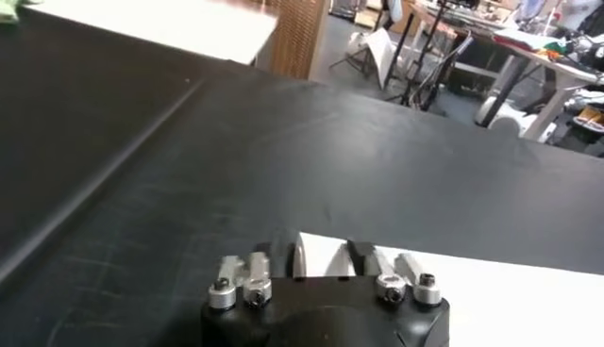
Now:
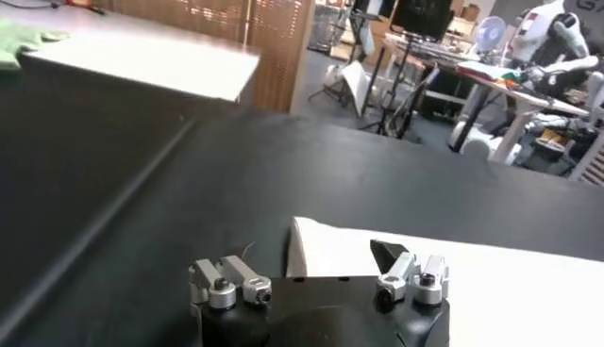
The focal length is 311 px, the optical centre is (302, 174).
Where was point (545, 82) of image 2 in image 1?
[592, 54]
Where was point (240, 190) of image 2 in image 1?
[245, 161]
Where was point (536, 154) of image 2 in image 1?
[572, 134]
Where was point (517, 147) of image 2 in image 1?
[552, 126]
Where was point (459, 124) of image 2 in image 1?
[488, 100]
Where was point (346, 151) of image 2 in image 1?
[367, 122]
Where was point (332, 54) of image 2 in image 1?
[357, 20]
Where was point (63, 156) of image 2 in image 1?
[55, 118]
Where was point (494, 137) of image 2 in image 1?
[526, 114]
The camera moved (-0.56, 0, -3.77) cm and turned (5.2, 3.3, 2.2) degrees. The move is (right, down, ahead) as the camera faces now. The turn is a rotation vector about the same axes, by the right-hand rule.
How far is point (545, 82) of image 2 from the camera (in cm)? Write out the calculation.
In image 1: (592, 54)
Lens distortion: small
Corrected for the turn = (592, 54) rotated by (-5.2, -3.3, -2.2) degrees = (548, 81)
Shift in x = 548 - 545 = 3 px, too small to triangulate
Depth by eye ≈ 233.7 cm
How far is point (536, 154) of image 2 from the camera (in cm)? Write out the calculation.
In image 1: (572, 134)
Lens distortion: small
Corrected for the turn = (572, 134) rotated by (-5.2, -3.3, -2.2) degrees = (539, 154)
Shift in x = 539 - 536 = 3 px, too small to triangulate
Depth by eye ≈ 287.1 cm
